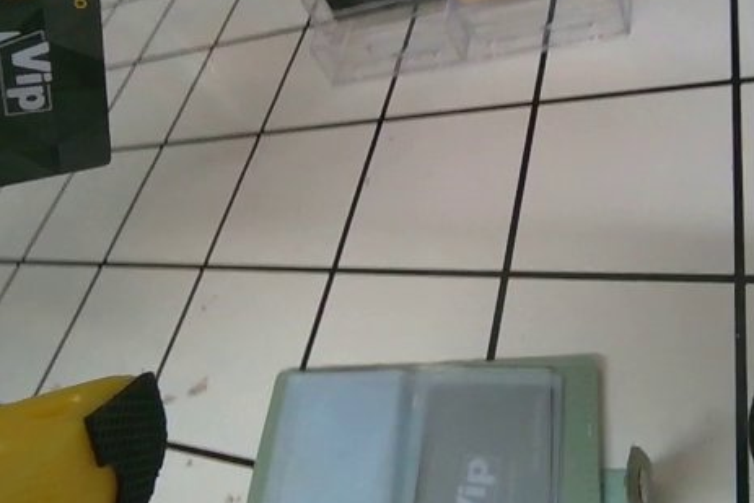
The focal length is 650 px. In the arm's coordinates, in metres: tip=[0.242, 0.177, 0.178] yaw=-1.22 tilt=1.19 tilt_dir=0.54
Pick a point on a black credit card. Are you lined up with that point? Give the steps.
Black credit card: at (12, 13)
Going straight down, the gripper lands: below the image
Gap right in the image ~ -0.148 m
Gap up in the image ~ 0.146 m
Image right, in the arm's axes = (cos(yaw), sin(yaw)) = (cos(-1.22), sin(-1.22)) = (0.344, -0.939)
Image up, in the arm's axes = (-sin(yaw), cos(yaw)) = (0.939, 0.344)
Move = gap right * image right + gap up * image up = -0.148 * (0.344, -0.939) + 0.146 * (0.939, 0.344) = (0.086, 0.189) m
New position = tip + move = (0.242, 0.177) + (0.086, 0.189) = (0.328, 0.366) m
Length of the move = sqrt(0.086**2 + 0.189**2) = 0.208 m
Lined up (within 0.02 m)? 0.208 >= 0.02, so no
